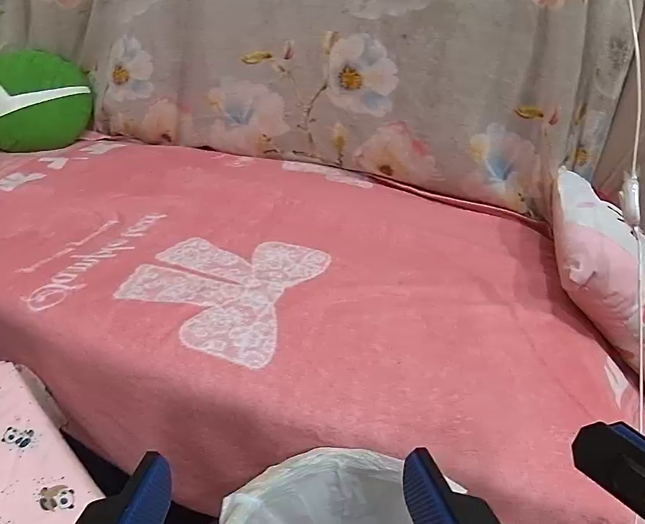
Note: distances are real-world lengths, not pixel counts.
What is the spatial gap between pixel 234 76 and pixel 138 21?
287 millimetres

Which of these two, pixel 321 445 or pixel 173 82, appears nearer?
pixel 321 445

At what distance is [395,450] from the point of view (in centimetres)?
37.7

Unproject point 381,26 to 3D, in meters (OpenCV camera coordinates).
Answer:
(0.121, -0.471, 0.787)

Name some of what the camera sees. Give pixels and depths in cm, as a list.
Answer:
- floral sheet (315, 16): 80.5 cm
- pink blanket (279, 318): 50.2 cm

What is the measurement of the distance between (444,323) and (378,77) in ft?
1.78

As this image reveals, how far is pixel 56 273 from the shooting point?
50.0 centimetres

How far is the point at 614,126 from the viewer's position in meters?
0.72

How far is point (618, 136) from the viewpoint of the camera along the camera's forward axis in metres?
0.72

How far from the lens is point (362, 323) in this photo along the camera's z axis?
20.60 inches

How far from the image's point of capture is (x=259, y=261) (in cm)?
60.2

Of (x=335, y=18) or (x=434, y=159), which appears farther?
(x=434, y=159)

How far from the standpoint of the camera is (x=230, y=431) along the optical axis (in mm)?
409

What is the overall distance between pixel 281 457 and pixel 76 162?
2.630ft

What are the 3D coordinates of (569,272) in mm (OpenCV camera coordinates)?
(347, 0, 554)

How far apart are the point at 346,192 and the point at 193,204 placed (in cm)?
30.4

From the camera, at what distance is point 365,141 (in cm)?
93.3

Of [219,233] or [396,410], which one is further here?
[219,233]
